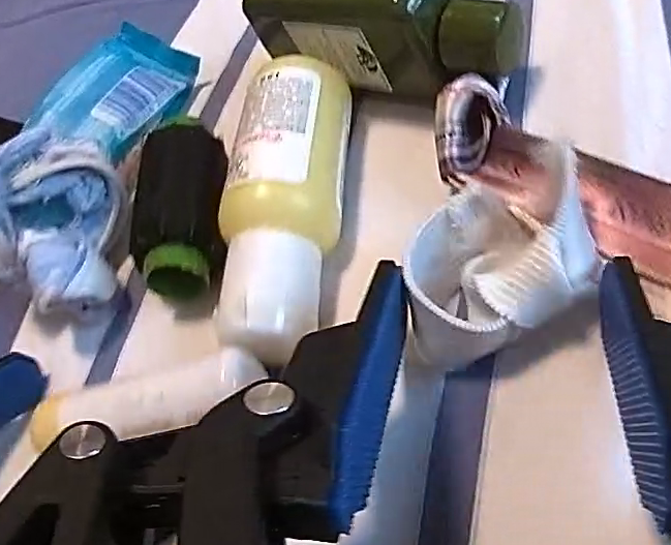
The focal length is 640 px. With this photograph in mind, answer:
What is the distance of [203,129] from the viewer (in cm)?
18.1

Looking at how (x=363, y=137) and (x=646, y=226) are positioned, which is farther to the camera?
(x=363, y=137)

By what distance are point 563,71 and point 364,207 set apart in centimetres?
6.6

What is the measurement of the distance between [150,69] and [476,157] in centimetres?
13.0

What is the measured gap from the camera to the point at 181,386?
13.6cm

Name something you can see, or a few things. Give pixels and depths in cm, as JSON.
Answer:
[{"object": "crumpled blue-white wad", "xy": [40, 232], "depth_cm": 17.3}, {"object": "crumpled white paper cup", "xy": [490, 283], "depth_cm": 11.4}]

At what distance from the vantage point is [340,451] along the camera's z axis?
0.080m

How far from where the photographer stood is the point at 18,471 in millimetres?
166

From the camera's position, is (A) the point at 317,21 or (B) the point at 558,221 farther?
(A) the point at 317,21

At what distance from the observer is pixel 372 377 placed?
0.095m

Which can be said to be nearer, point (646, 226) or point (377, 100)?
point (646, 226)

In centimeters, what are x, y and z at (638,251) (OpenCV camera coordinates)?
(6.0, -0.3, 11.9)

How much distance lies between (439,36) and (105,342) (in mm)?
127

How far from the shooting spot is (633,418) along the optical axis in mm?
87

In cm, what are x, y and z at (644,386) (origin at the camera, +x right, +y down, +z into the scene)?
(4.1, 1.7, 8.0)

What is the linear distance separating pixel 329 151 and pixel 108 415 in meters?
0.085

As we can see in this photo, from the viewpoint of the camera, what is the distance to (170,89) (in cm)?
21.5

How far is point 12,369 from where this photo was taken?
0.169m
